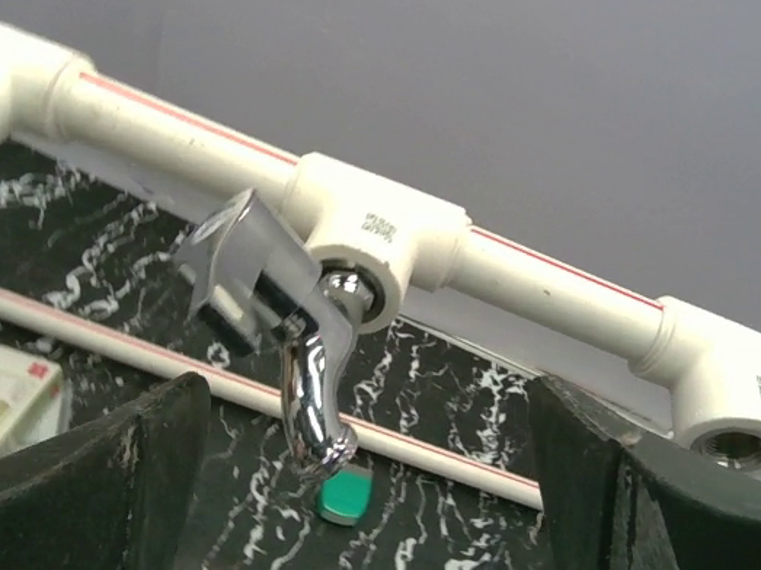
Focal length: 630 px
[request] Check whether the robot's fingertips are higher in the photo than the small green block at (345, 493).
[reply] yes
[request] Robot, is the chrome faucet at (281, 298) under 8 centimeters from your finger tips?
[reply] yes
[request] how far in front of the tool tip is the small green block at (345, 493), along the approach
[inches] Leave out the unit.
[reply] 6.1
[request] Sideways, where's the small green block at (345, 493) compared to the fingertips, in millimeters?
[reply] left 38
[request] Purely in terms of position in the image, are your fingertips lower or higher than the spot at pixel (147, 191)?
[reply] lower
